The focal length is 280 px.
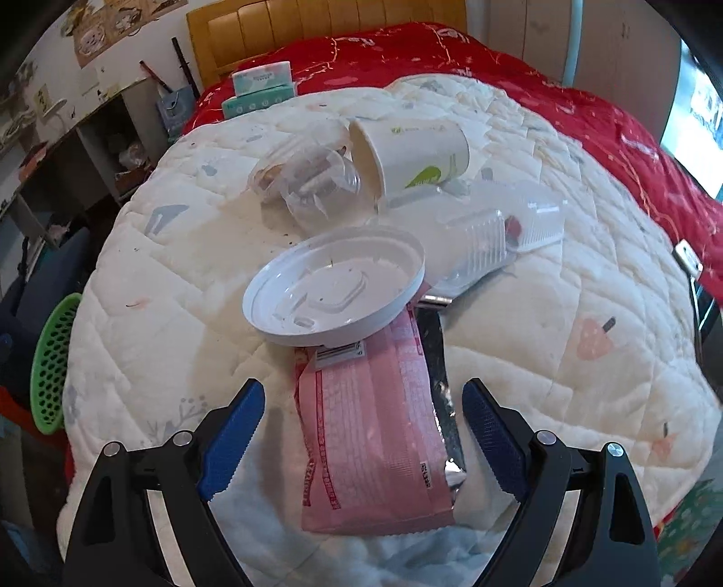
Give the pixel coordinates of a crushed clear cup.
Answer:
[312, 181]

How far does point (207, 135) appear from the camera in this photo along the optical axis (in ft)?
1.13

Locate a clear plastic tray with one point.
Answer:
(497,230)

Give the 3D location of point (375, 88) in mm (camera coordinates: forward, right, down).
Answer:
(429, 29, -436)

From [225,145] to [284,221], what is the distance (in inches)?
9.19

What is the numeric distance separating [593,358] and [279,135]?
0.41 meters

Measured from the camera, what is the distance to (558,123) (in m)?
0.40

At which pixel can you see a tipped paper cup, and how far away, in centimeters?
(411,154), 17.5 centimeters

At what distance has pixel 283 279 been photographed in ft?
0.47

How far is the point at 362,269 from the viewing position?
137 millimetres

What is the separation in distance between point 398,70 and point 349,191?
0.79 meters

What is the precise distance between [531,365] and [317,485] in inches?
4.24

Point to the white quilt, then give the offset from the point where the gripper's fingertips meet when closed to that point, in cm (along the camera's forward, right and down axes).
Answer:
[588,316], offset (-1.3, 12.5, -3.1)

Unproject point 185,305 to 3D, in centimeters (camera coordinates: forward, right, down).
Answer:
(15.7, -11.5, -0.1)

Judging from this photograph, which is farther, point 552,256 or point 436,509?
point 552,256

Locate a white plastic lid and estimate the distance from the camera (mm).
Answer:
(335, 294), 128 mm

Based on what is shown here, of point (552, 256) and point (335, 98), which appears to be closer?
point (552, 256)

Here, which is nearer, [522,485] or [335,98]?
[522,485]

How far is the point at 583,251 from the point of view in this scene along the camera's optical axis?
163mm

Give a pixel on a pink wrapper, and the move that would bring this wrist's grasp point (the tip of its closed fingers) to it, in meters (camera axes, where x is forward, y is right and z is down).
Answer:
(371, 438), offset (-0.041, 0.003, 0.009)

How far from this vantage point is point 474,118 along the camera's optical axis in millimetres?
353

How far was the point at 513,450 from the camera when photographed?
0.07 meters

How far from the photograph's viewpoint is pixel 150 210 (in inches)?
8.72
